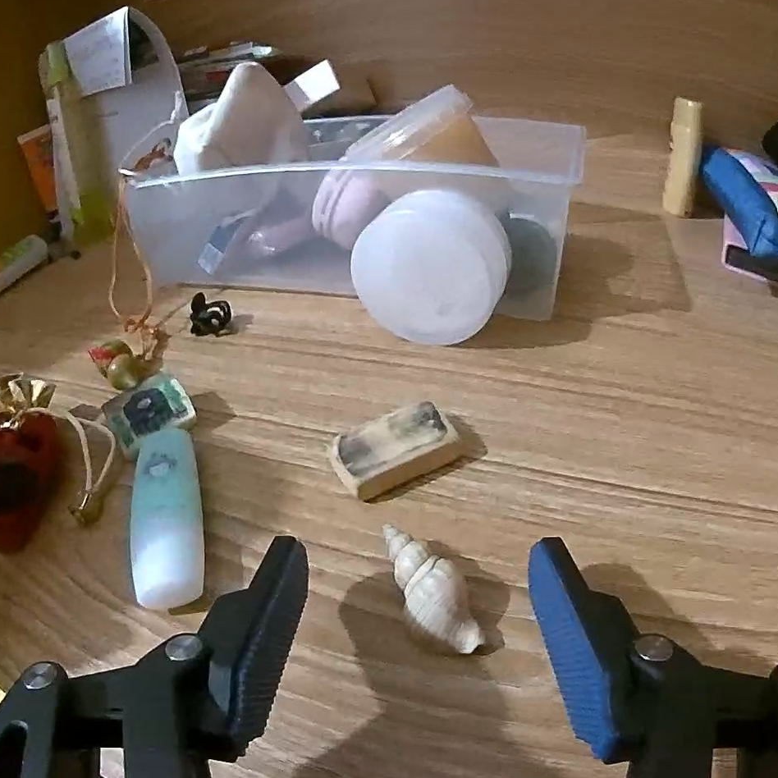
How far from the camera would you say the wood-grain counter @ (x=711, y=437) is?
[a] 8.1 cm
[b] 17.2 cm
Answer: [b] 17.2 cm
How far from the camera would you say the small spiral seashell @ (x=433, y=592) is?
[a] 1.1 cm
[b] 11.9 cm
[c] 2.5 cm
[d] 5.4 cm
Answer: [b] 11.9 cm
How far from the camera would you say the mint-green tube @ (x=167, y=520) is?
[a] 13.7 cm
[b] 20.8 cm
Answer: [a] 13.7 cm
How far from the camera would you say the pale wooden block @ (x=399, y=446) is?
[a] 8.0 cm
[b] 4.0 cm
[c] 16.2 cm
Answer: [c] 16.2 cm
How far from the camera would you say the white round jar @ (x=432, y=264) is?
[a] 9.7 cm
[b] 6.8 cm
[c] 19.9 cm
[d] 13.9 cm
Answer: [c] 19.9 cm
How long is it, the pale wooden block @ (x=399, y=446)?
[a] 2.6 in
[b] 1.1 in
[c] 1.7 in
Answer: [c] 1.7 in
